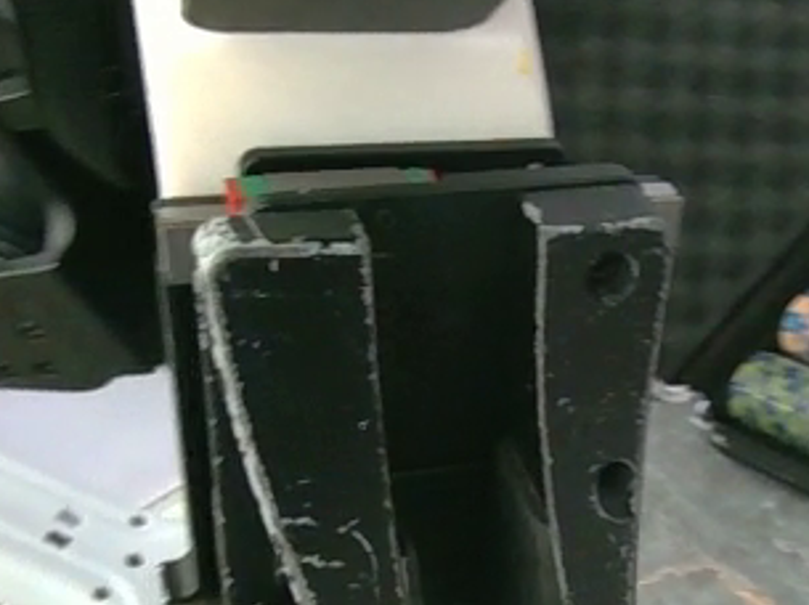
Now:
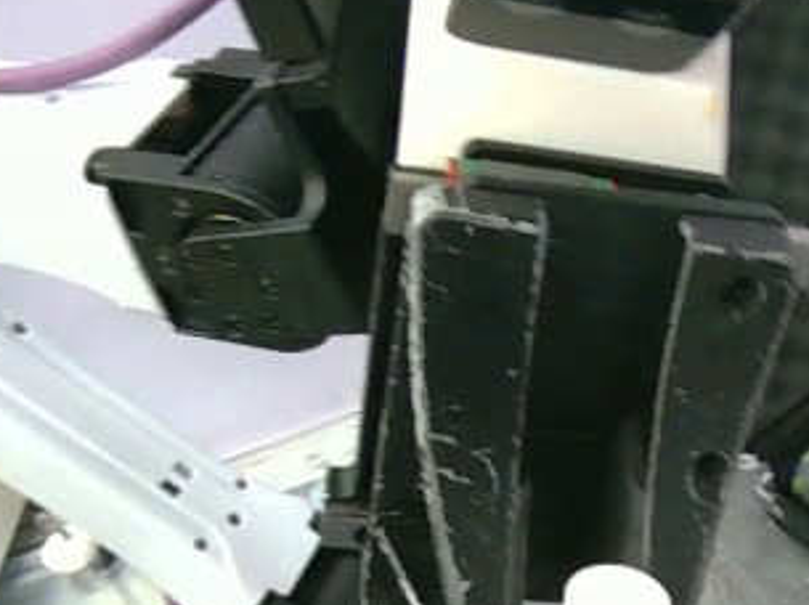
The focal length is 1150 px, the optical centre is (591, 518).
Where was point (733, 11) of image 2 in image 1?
moved
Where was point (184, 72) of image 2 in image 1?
out of view
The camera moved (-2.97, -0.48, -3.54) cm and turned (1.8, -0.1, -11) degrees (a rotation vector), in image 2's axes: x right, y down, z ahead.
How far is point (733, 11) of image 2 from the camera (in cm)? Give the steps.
Match in image 1: it moved, so can't triangulate
Estimated depth: about 17.1 cm
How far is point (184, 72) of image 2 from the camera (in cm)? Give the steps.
Match in image 1: out of view, so can't triangulate
Estimated depth: about 32.7 cm
